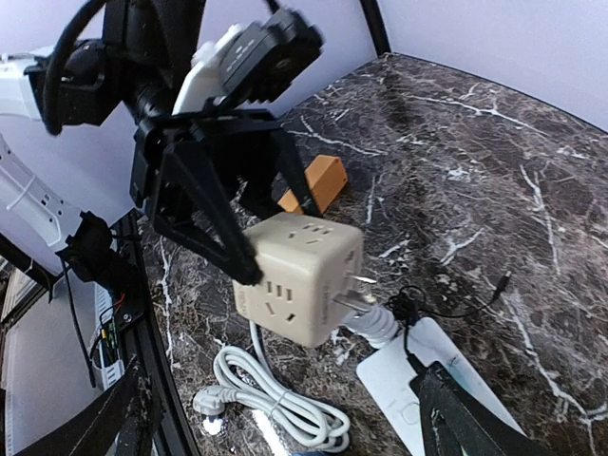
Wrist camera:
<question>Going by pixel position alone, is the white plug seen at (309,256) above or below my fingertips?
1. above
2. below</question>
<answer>1. above</answer>
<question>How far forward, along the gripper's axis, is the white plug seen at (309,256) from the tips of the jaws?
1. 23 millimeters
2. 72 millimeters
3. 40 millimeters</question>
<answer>2. 72 millimeters</answer>
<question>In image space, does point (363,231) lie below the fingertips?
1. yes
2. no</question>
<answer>2. no</answer>
